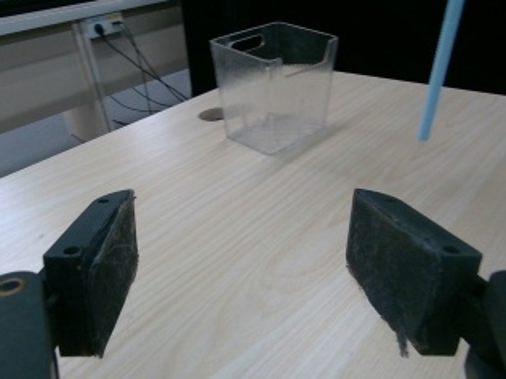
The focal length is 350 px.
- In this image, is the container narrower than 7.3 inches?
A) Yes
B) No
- A)
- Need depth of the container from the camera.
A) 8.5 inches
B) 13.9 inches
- B)
